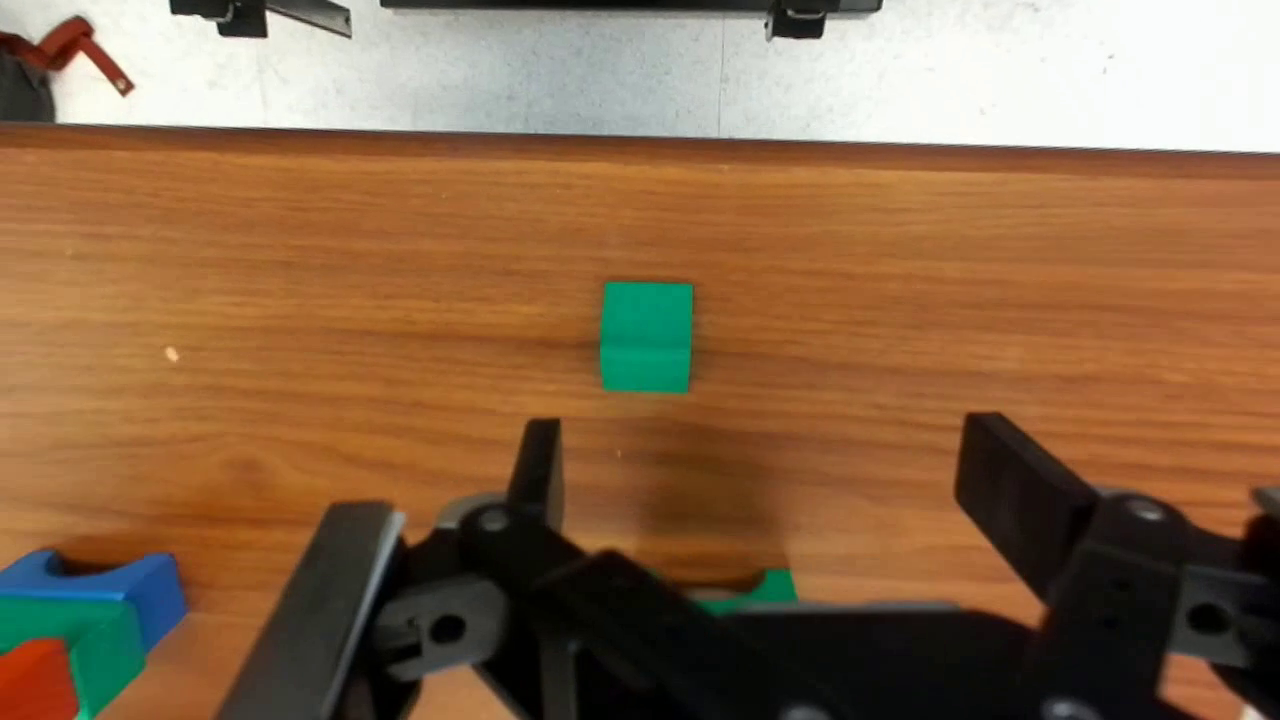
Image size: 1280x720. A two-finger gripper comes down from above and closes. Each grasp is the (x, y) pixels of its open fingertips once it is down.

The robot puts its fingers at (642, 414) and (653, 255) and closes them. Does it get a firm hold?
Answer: No

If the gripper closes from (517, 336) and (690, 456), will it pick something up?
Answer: No

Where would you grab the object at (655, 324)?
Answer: [[571, 337], [725, 338]]

